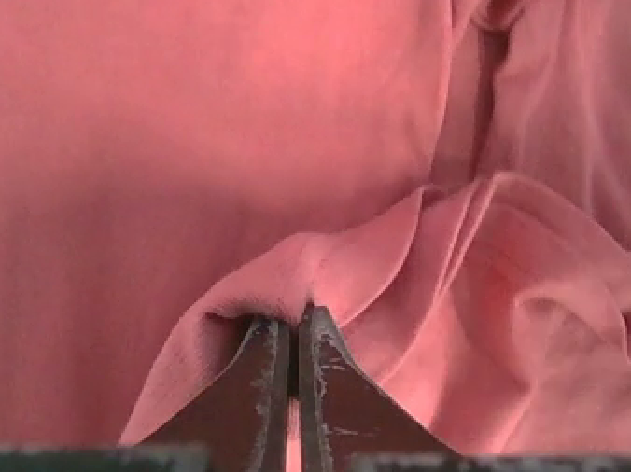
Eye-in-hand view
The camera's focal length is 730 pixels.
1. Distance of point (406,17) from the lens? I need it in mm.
Looks like 194 mm.
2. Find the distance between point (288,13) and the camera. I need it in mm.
Close to 179 mm.
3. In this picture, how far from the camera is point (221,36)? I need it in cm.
Around 17.1 cm.
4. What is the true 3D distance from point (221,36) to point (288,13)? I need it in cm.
~2.0 cm
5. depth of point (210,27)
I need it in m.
Estimated at 0.169 m.
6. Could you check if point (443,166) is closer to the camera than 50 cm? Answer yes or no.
Yes.
